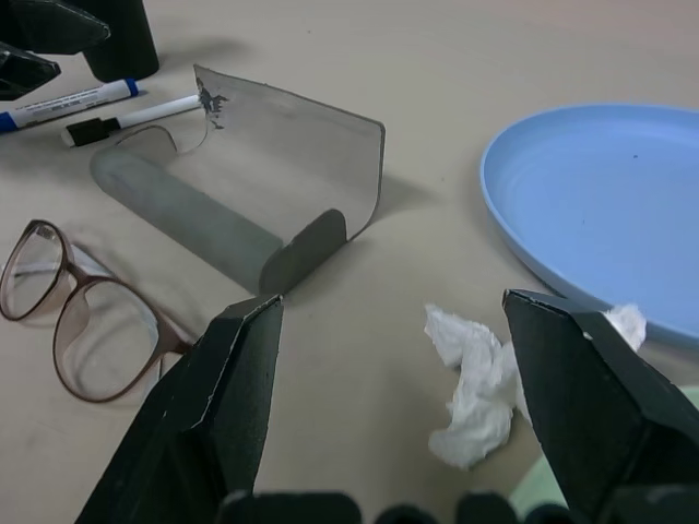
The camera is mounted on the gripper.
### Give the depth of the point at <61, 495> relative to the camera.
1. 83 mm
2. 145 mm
2. 145 mm

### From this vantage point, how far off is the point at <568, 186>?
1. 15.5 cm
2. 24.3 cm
2. 24.3 cm

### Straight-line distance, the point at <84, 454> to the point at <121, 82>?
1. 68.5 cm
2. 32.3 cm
2. 32.3 cm

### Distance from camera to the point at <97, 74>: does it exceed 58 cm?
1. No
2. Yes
1. No

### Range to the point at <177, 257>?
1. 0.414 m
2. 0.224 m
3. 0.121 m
2. 0.224 m

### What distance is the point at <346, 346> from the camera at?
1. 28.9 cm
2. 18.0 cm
2. 18.0 cm

